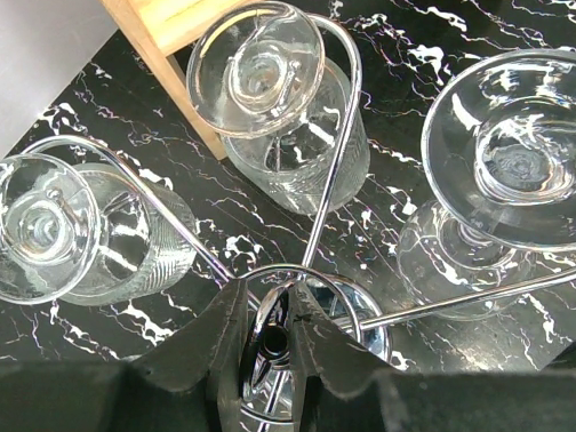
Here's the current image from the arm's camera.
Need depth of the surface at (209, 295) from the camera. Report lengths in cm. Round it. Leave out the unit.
49
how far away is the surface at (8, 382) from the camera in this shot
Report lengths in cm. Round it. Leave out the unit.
3
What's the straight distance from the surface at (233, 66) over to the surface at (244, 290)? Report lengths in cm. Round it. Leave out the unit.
9
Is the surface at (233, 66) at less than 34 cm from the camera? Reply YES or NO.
YES
